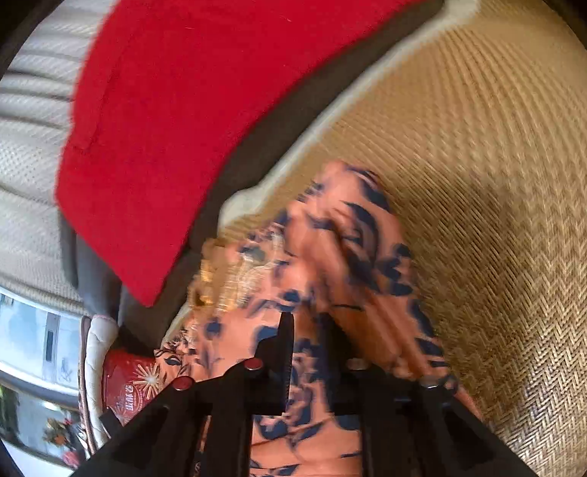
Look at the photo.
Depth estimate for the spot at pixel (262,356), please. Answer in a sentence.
The spot at pixel (262,356) has a depth from the camera of 3.2 in.
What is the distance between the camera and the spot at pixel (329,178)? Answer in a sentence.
From the viewpoint of this photo, the spot at pixel (329,178) is 6.1 in away.
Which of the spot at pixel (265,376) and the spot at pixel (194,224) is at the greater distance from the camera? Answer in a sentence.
Ranking the spot at pixel (265,376) and the spot at pixel (194,224) by depth, the farther comes out as the spot at pixel (194,224).
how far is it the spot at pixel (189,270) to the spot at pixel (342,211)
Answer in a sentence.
Taking depth into account, the spot at pixel (189,270) and the spot at pixel (342,211) are 16.3 in apart.
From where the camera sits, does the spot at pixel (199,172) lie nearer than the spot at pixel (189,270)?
Yes
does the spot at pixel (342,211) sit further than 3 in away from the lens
Yes
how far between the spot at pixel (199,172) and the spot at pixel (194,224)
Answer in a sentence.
As the crow flies, the spot at pixel (199,172) to the spot at pixel (194,224) is 4.0 in.
